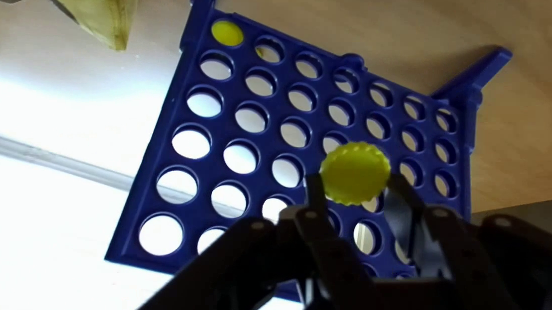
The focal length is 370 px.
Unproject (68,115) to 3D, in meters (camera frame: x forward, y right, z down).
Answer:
(0.693, -0.384, -0.073)

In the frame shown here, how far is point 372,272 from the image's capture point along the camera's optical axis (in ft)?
0.850

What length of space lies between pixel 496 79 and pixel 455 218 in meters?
0.307

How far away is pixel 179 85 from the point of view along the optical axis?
256 mm

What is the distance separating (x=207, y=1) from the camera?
11.05 inches

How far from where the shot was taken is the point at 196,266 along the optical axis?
0.101m

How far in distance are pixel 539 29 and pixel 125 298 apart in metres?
0.722

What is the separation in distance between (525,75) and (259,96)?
0.888 ft

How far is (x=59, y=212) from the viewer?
66.9 cm

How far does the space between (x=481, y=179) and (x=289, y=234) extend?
1.820 ft

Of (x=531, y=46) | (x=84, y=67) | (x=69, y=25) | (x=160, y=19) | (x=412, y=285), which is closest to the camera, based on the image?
(x=412, y=285)

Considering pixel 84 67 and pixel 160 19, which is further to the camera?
pixel 84 67

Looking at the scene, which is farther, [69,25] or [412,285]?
[69,25]

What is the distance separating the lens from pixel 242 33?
0.286m

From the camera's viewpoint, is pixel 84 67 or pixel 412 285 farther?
pixel 84 67

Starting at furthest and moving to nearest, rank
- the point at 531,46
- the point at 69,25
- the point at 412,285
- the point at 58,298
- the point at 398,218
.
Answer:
1. the point at 58,298
2. the point at 69,25
3. the point at 531,46
4. the point at 398,218
5. the point at 412,285

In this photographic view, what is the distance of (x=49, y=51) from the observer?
49.7 cm

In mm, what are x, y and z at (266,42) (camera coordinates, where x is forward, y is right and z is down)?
(295, -8, -92)

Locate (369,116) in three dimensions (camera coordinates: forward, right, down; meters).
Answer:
(0.304, 0.079, -0.032)

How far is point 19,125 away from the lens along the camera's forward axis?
0.683 meters

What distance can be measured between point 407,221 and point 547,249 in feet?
0.144

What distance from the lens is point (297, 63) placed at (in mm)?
310

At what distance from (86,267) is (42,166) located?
19.9cm
